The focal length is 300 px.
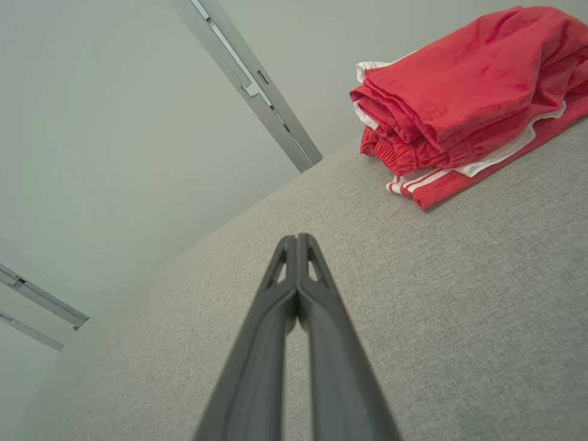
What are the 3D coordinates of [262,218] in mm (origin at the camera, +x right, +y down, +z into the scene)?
(-46, -3, 448)

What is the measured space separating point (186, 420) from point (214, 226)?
67.2 centimetres

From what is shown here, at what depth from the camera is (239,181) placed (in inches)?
32.57

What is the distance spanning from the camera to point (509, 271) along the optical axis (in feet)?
0.630

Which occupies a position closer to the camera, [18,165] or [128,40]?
[128,40]

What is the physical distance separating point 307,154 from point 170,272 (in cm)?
45.3

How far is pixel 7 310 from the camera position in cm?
93.6

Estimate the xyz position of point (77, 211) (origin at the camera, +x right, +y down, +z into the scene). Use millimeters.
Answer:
(-634, -26, 866)

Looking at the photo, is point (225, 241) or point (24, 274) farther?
point (24, 274)

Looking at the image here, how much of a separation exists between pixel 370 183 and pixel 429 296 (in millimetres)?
160

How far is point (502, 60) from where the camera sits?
0.233 m

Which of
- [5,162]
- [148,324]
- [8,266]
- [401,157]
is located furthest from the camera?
[8,266]

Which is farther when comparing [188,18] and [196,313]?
[188,18]

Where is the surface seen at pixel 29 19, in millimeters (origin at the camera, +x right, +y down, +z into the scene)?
(-565, -431, 603)

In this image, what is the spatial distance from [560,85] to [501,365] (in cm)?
21.4

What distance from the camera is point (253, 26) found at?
63.4 cm

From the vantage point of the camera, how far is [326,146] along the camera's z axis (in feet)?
2.572

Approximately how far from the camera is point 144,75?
2.216 ft

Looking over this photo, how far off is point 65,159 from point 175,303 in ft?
2.080

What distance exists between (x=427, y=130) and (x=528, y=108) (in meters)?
0.070

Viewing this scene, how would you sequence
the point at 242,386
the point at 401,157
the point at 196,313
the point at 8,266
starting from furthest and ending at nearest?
the point at 8,266, the point at 196,313, the point at 401,157, the point at 242,386

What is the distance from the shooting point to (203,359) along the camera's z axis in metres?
0.300

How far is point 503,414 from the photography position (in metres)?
0.152
